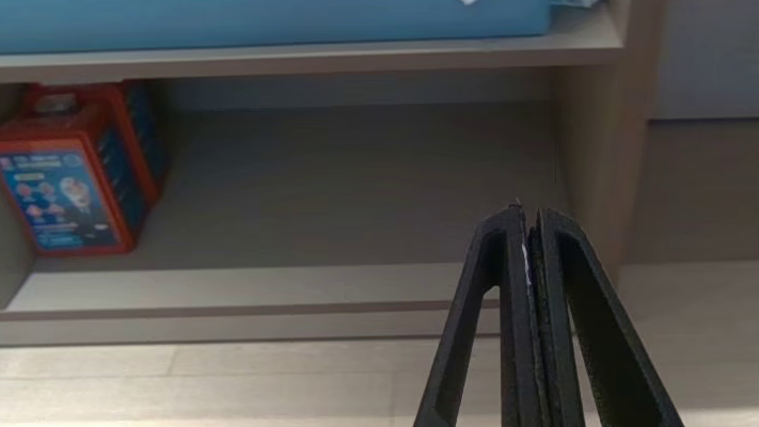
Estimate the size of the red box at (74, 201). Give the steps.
Real size ≈ 19.8 cm
Endpoints: (40, 116), (95, 254)
Apparent size = √((95 - 40)² + (254 - 116)²) = 149 px
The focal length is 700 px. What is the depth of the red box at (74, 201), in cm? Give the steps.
Depth = focal length · real size / apparent size = 700 · 19.8 / 149 = 93.0 cm
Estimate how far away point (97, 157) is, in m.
0.896
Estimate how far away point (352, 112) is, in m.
1.236
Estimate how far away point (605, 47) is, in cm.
68.6
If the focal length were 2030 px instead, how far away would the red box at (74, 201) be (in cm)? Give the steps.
Depth = focal length · real size / apparent size = 2030 · 19.8 / 149 = 269.8 cm
